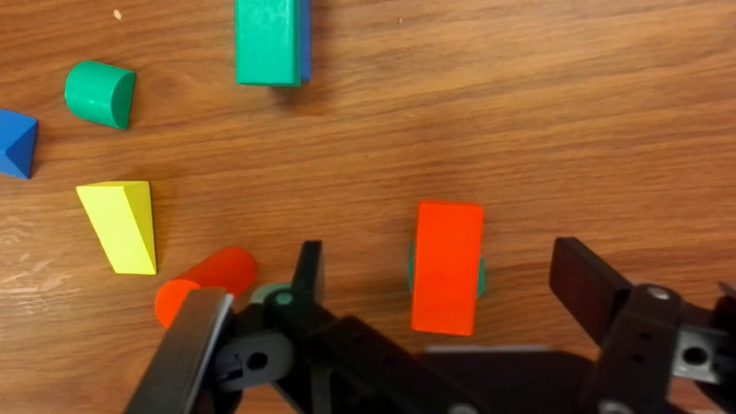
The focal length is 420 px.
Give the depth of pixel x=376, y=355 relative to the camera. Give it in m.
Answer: Somewhere near 0.086 metres.
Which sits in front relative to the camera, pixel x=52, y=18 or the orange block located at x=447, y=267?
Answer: The orange block located at x=447, y=267 is the nearer one.
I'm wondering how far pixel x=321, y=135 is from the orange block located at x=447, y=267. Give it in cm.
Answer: That's roughly 11.0 centimetres.
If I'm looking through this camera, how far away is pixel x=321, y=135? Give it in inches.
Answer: Depth: 9.8 inches.
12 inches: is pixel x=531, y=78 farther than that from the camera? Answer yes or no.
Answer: no
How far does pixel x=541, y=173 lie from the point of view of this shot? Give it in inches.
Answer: About 9.3 inches.
